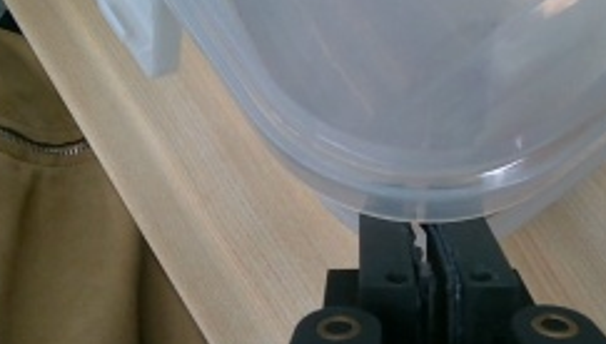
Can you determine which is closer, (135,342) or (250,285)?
(250,285)

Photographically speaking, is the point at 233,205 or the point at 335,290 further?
the point at 233,205

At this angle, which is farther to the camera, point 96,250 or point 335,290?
point 96,250

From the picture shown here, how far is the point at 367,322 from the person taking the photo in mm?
70

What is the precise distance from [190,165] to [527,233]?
0.508ft

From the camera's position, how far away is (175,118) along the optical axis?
272 millimetres

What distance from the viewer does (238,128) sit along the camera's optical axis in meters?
0.26

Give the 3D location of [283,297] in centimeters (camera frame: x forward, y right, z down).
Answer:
(23.5, -0.8, 5.5)

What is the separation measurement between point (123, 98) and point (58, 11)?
0.222 ft

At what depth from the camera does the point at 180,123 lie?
271 mm

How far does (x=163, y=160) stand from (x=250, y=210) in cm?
5.3

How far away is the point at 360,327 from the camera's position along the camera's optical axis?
6.9 cm

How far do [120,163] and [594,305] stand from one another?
0.22 m

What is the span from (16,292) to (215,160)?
106 millimetres

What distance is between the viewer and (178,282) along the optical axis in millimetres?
253

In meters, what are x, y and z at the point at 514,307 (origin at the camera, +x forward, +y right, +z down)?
(0.074, 0.031, 0.020)

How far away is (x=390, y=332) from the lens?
7.8cm

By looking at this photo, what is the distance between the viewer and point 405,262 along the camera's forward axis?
85 mm

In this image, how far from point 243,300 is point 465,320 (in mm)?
177

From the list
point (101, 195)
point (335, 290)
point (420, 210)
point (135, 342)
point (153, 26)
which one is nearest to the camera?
point (335, 290)

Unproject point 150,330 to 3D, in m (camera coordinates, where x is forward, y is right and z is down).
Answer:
(0.274, -0.074, 0.078)

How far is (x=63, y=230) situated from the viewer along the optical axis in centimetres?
28.5

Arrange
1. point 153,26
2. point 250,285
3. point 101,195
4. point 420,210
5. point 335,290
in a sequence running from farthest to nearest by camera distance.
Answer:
point 101,195
point 250,285
point 153,26
point 420,210
point 335,290
